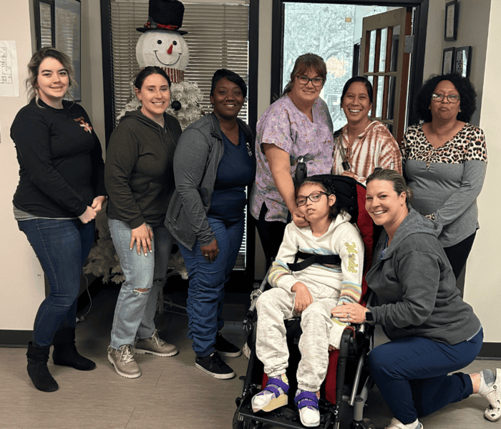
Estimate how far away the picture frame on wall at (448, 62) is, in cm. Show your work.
Edge pixels: (449, 47), (447, 73)
Actual span: about 16.7 cm
Span in pixels = sqrt((449 - 447)^2 + (73 - 47)^2) = 26 px
Focal length: about 530 px
Depth = focal length * actual span / span in pixels = 530 * 16.7 / 26 = 340.4 cm
